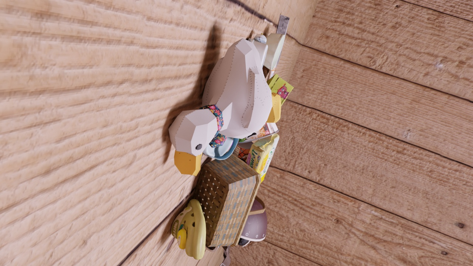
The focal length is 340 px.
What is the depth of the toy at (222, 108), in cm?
63.6
